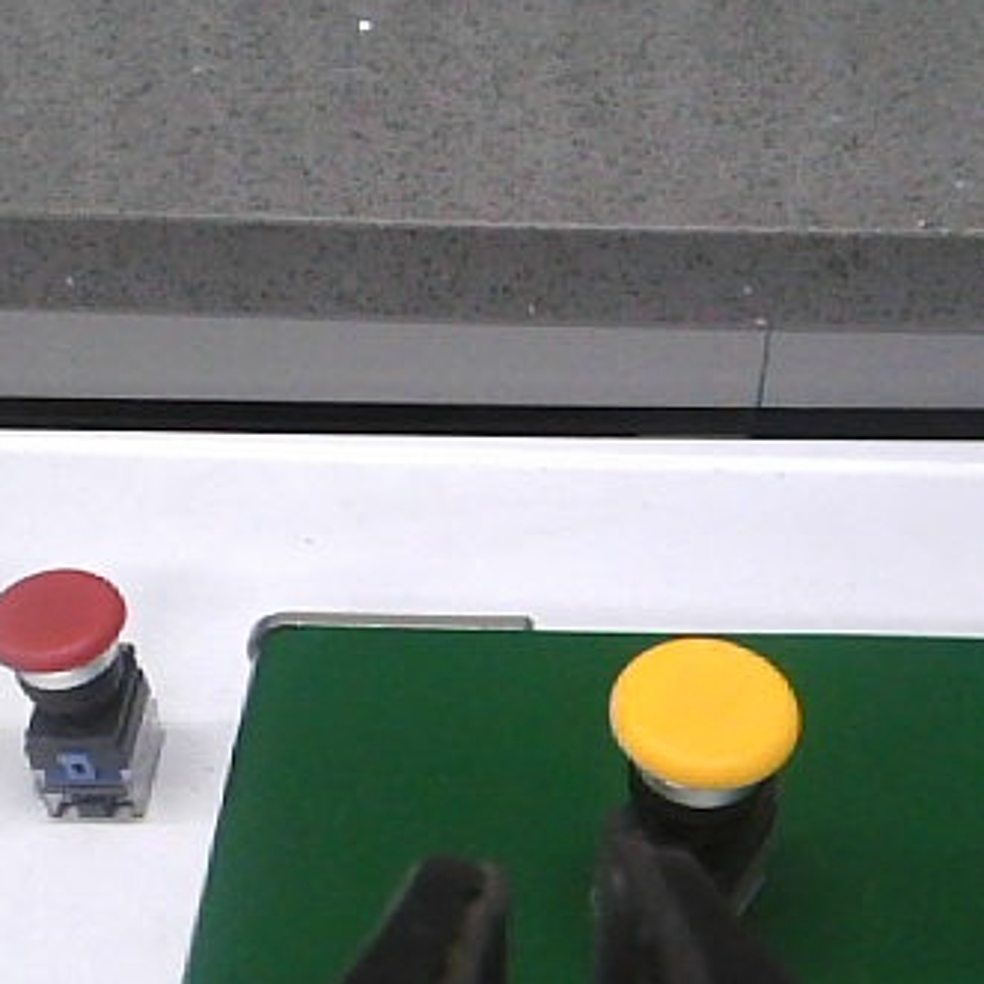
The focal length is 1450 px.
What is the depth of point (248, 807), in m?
0.370
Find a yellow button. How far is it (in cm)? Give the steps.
Location: (703, 709)
Edge pixels: (610, 714), (798, 714)
Span in pixels = 798 - 610 = 188 px
Actual span ~ 3.9 cm
Depth = focal length * actual span / span in pixels = 1450 * 3.9 / 188 = 30.1 cm
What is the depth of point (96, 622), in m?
0.404
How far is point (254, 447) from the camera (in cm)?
56.9
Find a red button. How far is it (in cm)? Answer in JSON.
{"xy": [54, 619], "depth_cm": 40.4}
